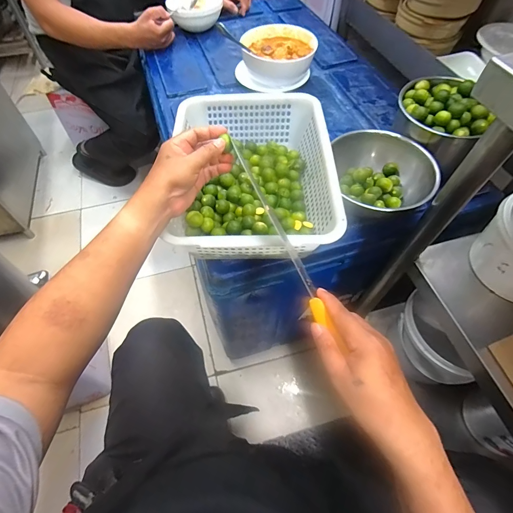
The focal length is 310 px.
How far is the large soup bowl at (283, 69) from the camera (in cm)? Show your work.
Edges: (240, 41), (318, 41)
Real size: about 20.2 cm
Size in the image = 318 - 240 = 78 px
Distance from the camera = focal length * real size / size in the image = 310 * 20.2 / 78 = 80.3 cm
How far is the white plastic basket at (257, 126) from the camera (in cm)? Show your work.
Edges: (164, 230), (346, 230)
Real size: about 31.7 cm
Size in the image = 346 - 164 = 182 px
Distance from the camera = focal length * real size / size in the image = 310 * 31.7 / 182 = 54.0 cm
